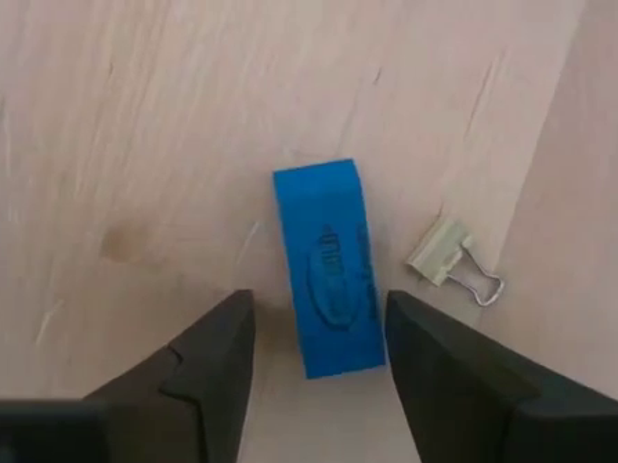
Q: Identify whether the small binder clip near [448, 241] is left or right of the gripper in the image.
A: From what I can see, right.
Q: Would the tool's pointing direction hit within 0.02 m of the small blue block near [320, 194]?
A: No
